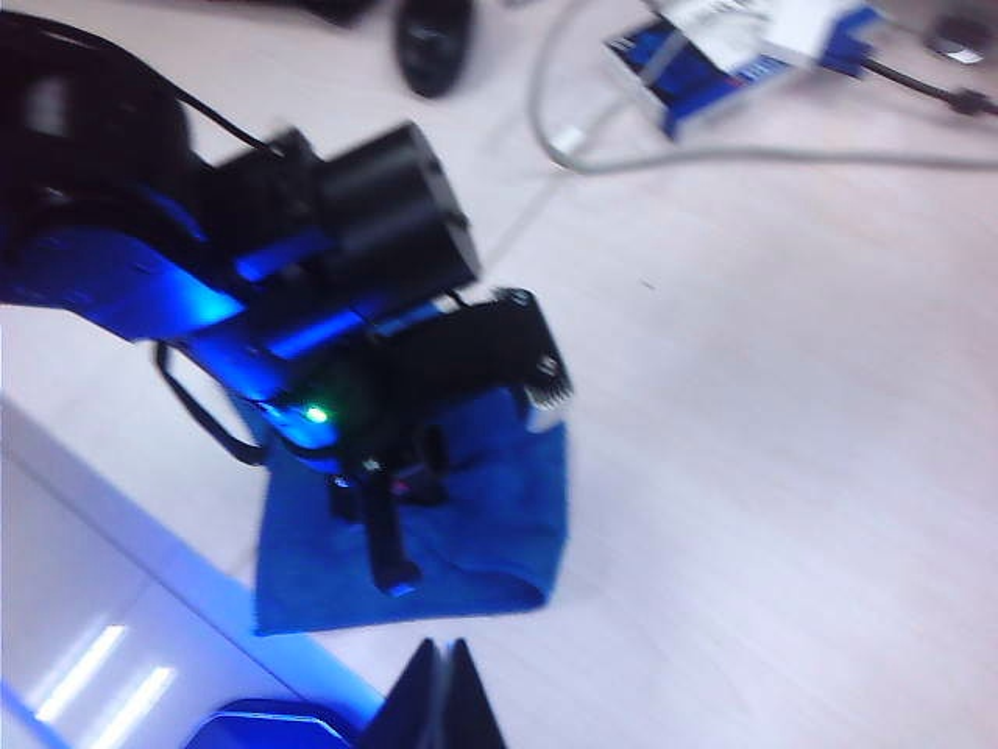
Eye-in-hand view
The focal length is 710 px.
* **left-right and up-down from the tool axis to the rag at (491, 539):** left 4 millimeters, then down 192 millimeters
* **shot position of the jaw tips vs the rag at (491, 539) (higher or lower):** lower
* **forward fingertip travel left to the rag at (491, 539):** 214 millimeters
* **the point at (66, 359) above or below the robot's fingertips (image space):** above
